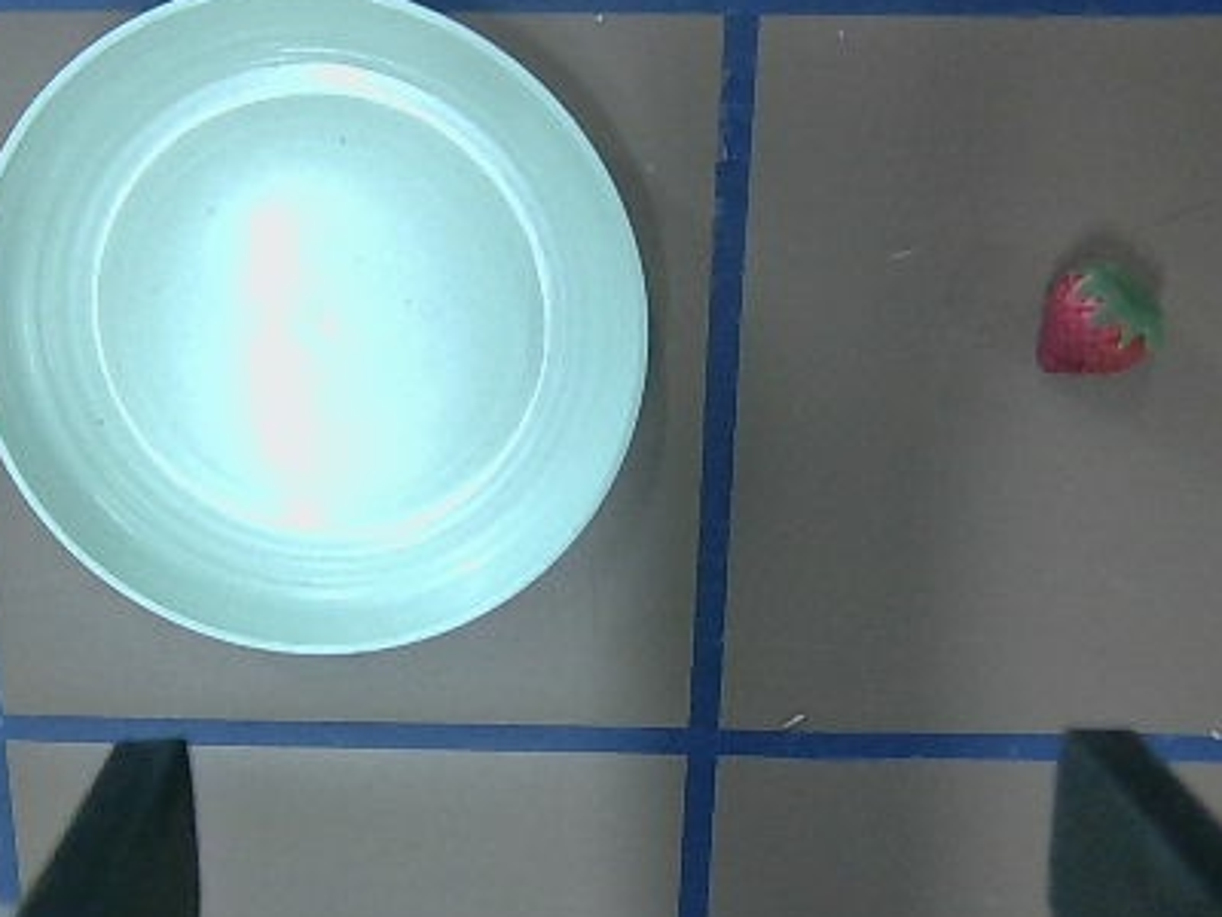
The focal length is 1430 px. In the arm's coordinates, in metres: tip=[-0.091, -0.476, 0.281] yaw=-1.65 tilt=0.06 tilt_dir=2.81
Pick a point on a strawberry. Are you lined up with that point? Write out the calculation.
Strawberry: pixel (1101, 316)
Spot straight below the gripper: (593, 309)
Error right in the picture ≈ 0.141 m
Error up in the picture ≈ -0.001 m
Picture right, in the arm's axes = (cos(yaw), sin(yaw)) = (cos(-1.65), sin(-1.65)) = (-0.079, -0.997)
Picture up, in the arm's axes = (-sin(yaw), cos(yaw)) = (0.997, -0.079)
Move = error right × picture right + error up × picture up = 0.141 × (-0.079, -0.997) + (-0.001) × (0.997, -0.079) = (-0.012, -0.140) m
Target = tip + move = (-0.091, -0.476) + (-0.012, -0.140) = (-0.103, -0.616) m
Length of the move = √((-0.012)² + (-0.140)²) = 0.141 m
Lined up (within 0.02 m)? 0.141 ≥ 0.02, so no
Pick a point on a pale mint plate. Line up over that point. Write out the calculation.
Pale mint plate: pixel (307, 282)
Spot straight below the gripper: (593, 309)
Error right in the picture ≈ -0.085 m
Error up in the picture ≈ 0.007 m
Picture right, in the arm's axes = (cos(yaw), sin(yaw)) = (cos(-1.65), sin(-1.65)) = (-0.079, -0.997)
Picture up, in the arm's axes = (-sin(yaw), cos(yaw)) = (0.997, -0.079)
Move = error right × picture right + error up × picture up = -0.085 × (-0.079, -0.997) + 0.007 × (0.997, -0.079) = (0.014, 0.084) m
Target = tip + move = (-0.091, -0.476) + (0.014, 0.084) = (-0.077, -0.392) m
Length of the move = √(0.014² + 0.084²) = 0.085 m
Lined up already (within 0.02 m)? 0.085 ≥ 0.02, so no
